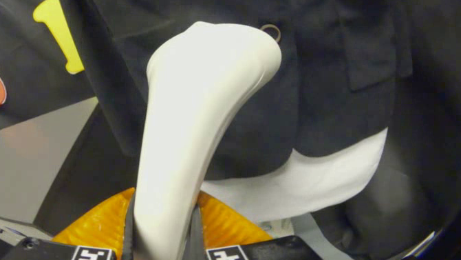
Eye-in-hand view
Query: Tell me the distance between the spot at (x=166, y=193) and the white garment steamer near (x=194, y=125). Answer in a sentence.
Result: The straight-line distance between the spot at (x=166, y=193) and the white garment steamer near (x=194, y=125) is 0.045 metres.
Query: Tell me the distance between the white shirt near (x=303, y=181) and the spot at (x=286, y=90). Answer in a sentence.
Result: The straight-line distance between the white shirt near (x=303, y=181) and the spot at (x=286, y=90) is 0.172 metres.
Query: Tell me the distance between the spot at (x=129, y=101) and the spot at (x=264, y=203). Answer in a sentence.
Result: The straight-line distance between the spot at (x=129, y=101) and the spot at (x=264, y=203) is 0.286 metres.
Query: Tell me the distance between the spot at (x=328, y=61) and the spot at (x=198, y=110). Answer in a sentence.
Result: The straight-line distance between the spot at (x=328, y=61) and the spot at (x=198, y=110) is 0.189 metres.
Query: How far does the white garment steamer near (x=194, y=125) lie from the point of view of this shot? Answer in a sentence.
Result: Measured from the camera, the white garment steamer near (x=194, y=125) is 0.120 metres away.
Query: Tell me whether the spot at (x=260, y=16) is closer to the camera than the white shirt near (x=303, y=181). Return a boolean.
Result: true
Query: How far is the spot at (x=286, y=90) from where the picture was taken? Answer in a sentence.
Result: The spot at (x=286, y=90) has a depth from the camera of 0.244 metres.
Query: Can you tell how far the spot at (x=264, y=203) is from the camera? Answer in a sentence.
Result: As far as I can tell, the spot at (x=264, y=203) is 0.350 metres from the camera.
